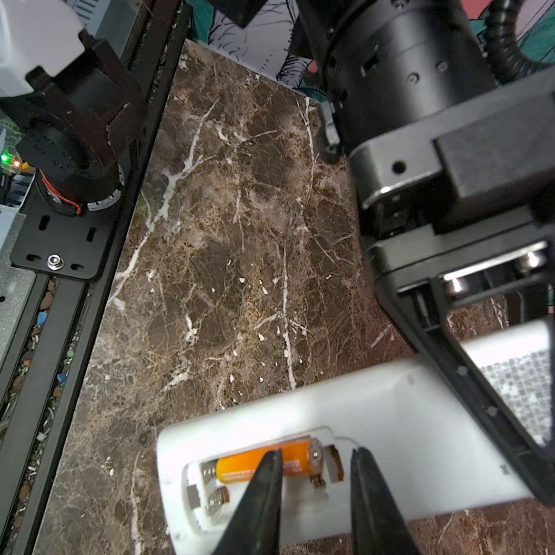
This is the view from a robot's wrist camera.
If you reflected this image in a mirror held along its side edge, would the reflection show the orange battery at (242,465) to the left or right of the white remote control at (405,413)?
[a] right
[b] left
a
Making a two-panel strip of the white remote control at (405,413) and the orange battery at (242,465) arranged as they are in the photo, which panel goes on the left, the orange battery at (242,465) or the white remote control at (405,413)?
[a] the orange battery
[b] the white remote control
a
